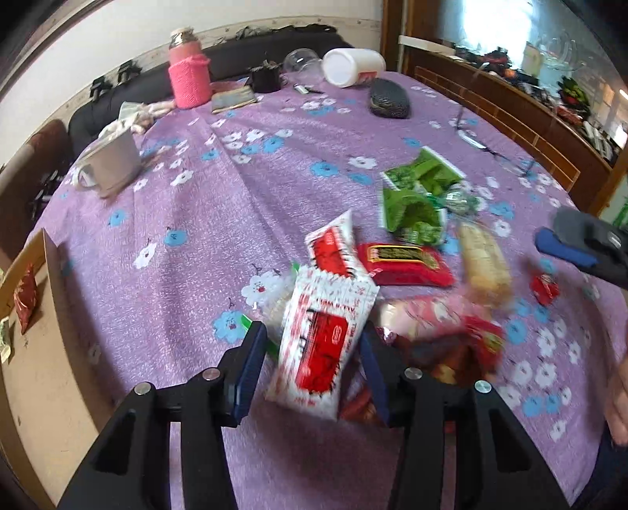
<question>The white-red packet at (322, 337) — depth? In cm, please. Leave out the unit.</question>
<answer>10.7</answer>
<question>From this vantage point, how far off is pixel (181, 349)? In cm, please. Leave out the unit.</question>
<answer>12.5</answer>
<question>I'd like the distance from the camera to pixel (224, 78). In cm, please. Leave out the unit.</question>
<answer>96.4</answer>
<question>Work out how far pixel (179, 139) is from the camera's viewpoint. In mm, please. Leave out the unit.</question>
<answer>281</answer>
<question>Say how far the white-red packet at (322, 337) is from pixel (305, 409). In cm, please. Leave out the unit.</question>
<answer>4.0</answer>
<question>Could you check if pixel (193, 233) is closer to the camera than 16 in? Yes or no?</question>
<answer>Yes.</answer>
